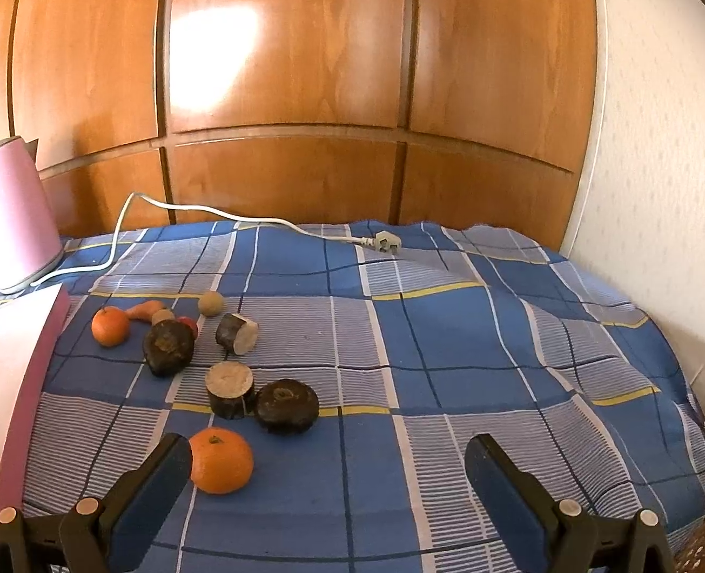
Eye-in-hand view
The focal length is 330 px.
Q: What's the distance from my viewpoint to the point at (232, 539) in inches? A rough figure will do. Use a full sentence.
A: From the viewpoint of this photo, the point at (232, 539) is 5 inches away.
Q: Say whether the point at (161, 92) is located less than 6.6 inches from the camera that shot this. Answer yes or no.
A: No
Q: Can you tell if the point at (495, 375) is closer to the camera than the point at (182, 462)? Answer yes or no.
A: No
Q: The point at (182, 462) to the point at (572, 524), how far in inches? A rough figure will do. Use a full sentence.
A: Measured in 3D, the distance from the point at (182, 462) to the point at (572, 524) is 4 inches.
